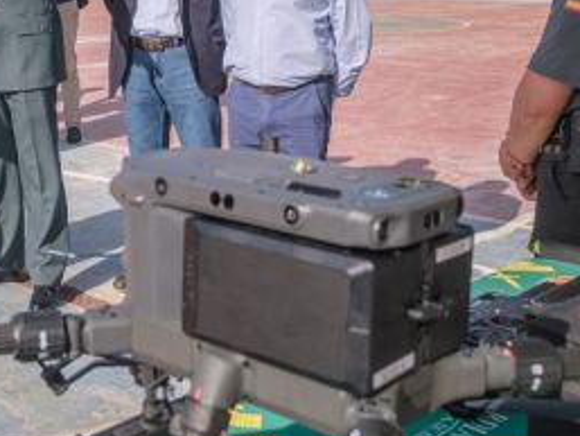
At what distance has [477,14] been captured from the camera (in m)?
18.9

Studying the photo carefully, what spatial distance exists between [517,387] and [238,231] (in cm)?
41

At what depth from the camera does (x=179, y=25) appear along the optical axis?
444cm

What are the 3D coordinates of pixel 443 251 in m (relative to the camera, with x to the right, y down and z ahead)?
(0.17, 0.04, 1.15)

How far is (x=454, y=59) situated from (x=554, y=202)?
32.5 feet

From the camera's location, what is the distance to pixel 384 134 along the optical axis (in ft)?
26.6

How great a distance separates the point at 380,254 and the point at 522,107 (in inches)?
72.4

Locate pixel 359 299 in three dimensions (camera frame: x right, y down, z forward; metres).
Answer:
(0.07, 0.08, 1.04)

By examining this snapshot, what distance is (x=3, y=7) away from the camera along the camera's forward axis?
411cm

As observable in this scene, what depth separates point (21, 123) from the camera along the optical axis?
4.27m

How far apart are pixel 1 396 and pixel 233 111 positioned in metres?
1.60

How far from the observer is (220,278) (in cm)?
113

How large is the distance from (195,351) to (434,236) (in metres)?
0.31

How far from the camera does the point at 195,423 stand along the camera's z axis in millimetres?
1164

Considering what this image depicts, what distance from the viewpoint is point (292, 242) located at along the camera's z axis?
109 centimetres

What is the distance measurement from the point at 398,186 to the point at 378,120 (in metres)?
7.57

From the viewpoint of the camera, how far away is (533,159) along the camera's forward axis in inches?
113

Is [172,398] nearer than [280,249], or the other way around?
[280,249]

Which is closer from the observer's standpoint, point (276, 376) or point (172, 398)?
point (276, 376)

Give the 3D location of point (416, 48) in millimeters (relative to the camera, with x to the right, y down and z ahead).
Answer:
(1695, -2330, 13721)
